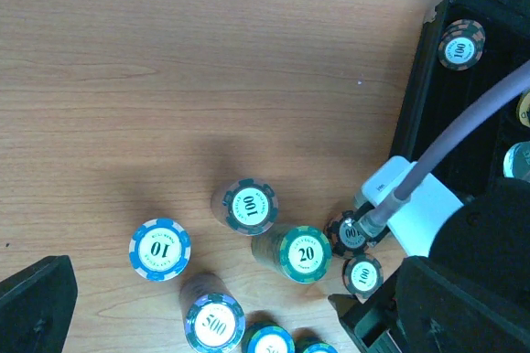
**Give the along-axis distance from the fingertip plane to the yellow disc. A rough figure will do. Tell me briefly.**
Roughly 29 cm.

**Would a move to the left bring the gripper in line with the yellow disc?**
no

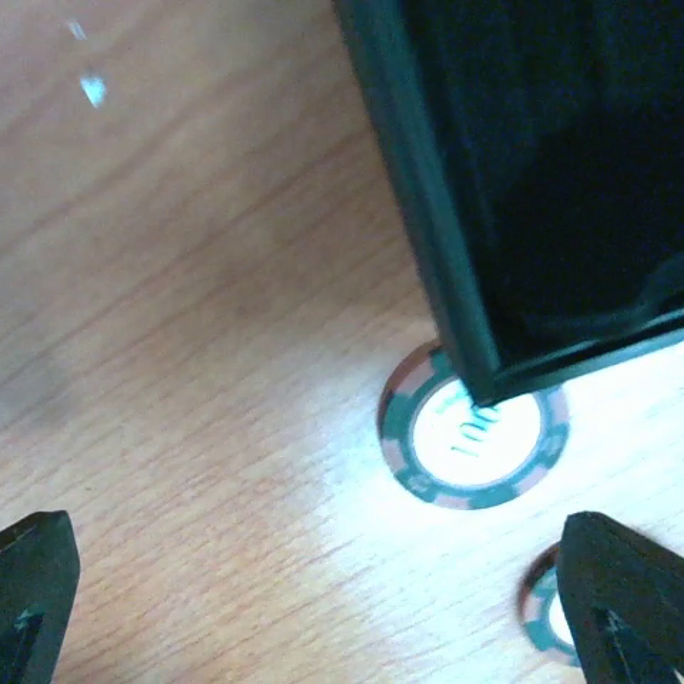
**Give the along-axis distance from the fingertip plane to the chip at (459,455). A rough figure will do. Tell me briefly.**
Roughly 3 cm.

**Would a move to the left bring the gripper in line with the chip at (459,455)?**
no

